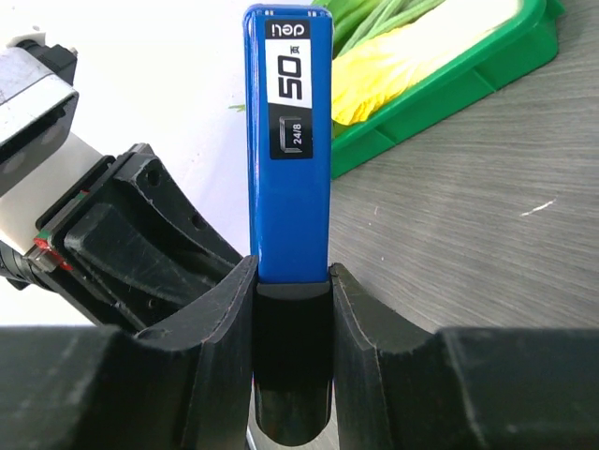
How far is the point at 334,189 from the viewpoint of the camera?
53.9cm

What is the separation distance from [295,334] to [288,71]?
0.269 feet

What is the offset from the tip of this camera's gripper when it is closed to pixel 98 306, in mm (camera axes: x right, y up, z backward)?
(-97, -22, -30)

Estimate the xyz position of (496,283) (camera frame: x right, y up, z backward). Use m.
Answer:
(0.147, -0.044, -0.274)

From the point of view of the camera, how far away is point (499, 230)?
0.945 feet

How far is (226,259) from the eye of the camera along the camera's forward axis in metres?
0.191

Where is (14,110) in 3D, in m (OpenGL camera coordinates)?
(-0.091, 0.036, -0.116)

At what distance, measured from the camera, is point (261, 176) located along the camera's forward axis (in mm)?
113

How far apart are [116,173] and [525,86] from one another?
0.334 meters

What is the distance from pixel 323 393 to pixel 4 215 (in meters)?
0.143

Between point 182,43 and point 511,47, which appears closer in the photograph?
point 511,47

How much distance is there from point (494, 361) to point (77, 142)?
0.612ft

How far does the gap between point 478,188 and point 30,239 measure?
32.1cm

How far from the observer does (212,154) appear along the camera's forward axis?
0.634 meters

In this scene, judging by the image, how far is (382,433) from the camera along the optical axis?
0.069 meters

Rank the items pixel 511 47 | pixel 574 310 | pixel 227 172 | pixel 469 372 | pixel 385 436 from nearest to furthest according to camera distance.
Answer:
pixel 469 372, pixel 385 436, pixel 574 310, pixel 511 47, pixel 227 172

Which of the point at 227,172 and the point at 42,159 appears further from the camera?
the point at 227,172

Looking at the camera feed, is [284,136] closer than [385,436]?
No

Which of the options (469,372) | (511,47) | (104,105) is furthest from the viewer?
(104,105)

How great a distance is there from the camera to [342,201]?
1.671 feet

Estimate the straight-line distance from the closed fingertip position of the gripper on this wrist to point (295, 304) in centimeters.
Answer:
3.3

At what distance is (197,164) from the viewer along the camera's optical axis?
0.629 meters

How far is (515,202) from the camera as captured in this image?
0.286 m

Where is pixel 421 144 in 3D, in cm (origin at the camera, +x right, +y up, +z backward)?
(13.5, 8.9, -40.9)

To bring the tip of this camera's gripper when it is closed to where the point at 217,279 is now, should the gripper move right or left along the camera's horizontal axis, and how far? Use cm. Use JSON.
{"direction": "left", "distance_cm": 4.0}

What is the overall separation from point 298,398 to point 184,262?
0.302 ft

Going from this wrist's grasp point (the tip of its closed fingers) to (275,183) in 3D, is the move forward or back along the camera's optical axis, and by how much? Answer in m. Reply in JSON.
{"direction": "back", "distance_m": 0.035}
